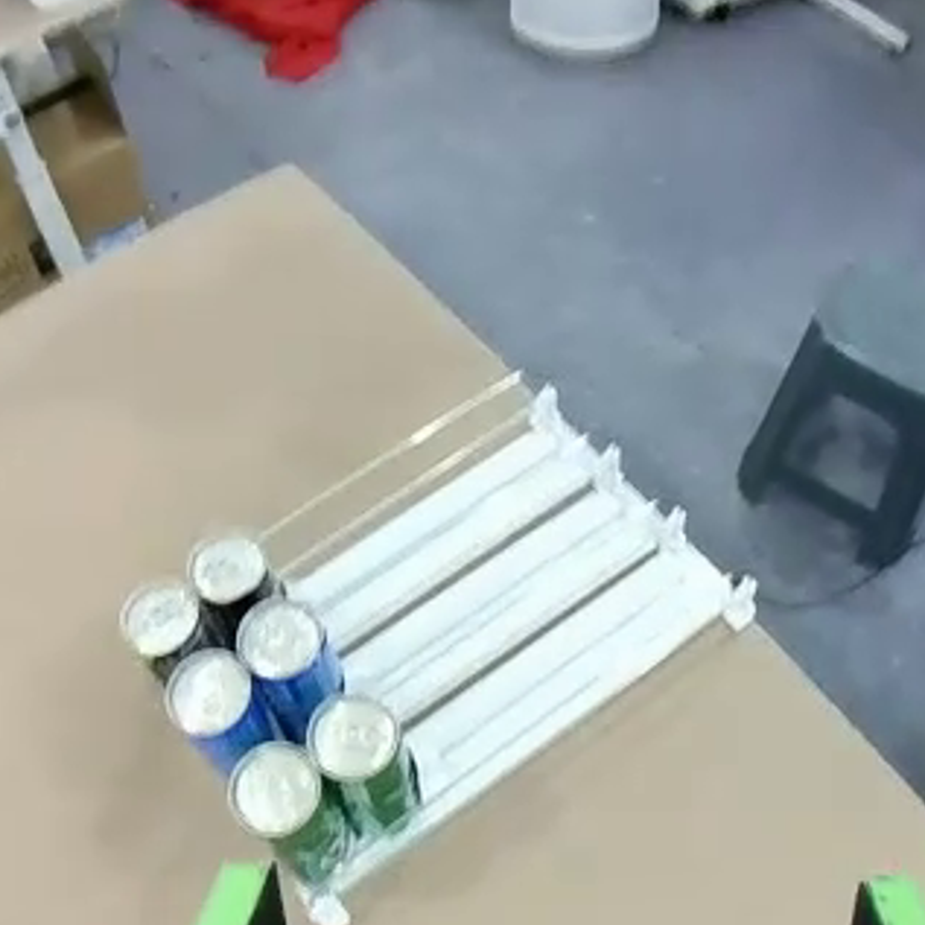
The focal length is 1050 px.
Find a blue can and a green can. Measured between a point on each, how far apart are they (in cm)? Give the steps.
Blue can: pixel (290, 652), depth ≈ 59.7 cm
Green can: pixel (281, 803), depth ≈ 55.4 cm
Gap in the image plane ≈ 8.1 cm
Depth gap = 59.7 − 55.4 = 4.3 cm
Distance = √(gap in the image plane² + depth gap²) = √(8.1² + 4.3²) = 9.2 cm
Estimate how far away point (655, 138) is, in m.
2.330
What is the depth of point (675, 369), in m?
2.007
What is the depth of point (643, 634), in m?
0.754
